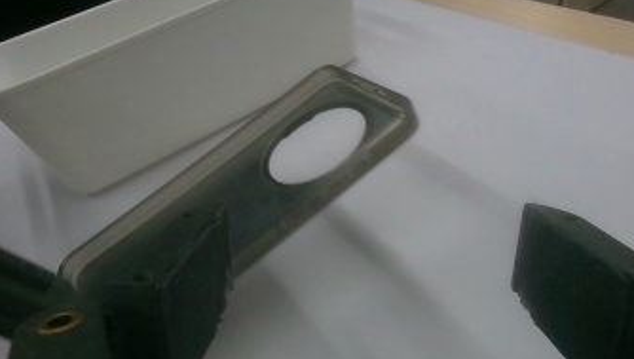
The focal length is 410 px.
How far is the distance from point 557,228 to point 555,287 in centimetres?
1.2

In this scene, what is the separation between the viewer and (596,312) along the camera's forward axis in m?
0.070

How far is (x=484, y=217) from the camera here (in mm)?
227

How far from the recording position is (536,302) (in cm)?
8.8

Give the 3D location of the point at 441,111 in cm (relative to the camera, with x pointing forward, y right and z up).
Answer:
(30.4, 9.3, 5.1)

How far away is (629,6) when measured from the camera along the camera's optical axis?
5.534 ft

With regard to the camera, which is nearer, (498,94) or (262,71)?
(498,94)

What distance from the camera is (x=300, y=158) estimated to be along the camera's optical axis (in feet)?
0.977

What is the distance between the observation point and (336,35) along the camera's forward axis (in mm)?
352

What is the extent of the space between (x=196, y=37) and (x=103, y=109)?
0.079 metres

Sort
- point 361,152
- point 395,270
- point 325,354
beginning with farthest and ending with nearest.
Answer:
1. point 395,270
2. point 325,354
3. point 361,152

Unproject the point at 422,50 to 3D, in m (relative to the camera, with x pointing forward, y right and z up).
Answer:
(0.375, 0.096, 0.117)

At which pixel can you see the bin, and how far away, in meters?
(173, 65), 0.293 meters

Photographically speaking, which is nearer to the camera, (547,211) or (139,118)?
(547,211)

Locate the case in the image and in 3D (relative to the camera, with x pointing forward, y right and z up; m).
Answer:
[221,187], at (0.191, -0.043, -0.004)

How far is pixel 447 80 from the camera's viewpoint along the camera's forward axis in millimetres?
332

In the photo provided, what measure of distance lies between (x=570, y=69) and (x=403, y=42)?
146 mm

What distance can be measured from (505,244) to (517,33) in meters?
0.236

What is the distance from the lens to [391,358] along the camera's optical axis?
18.2 centimetres
